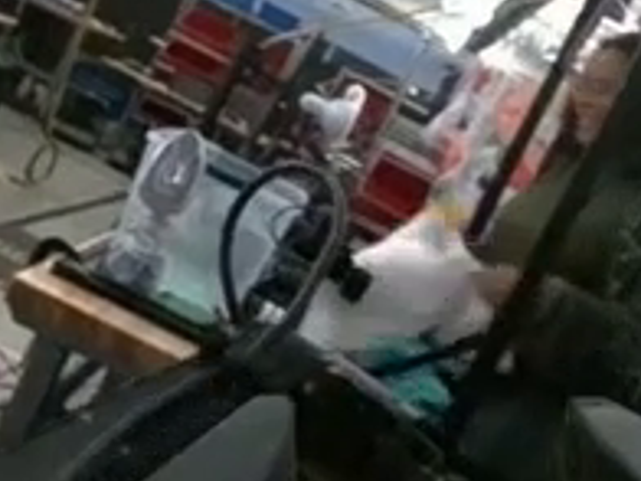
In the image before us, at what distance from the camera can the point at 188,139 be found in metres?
1.974

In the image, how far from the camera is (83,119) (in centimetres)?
591.0

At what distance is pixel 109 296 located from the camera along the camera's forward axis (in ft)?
6.180

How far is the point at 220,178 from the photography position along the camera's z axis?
199.6 centimetres

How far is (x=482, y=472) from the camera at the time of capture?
171.4 cm

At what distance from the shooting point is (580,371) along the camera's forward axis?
172.7 centimetres

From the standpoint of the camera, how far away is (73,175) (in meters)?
5.984

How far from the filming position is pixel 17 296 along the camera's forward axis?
68.85 inches

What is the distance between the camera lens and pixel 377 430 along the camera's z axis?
49.5 cm
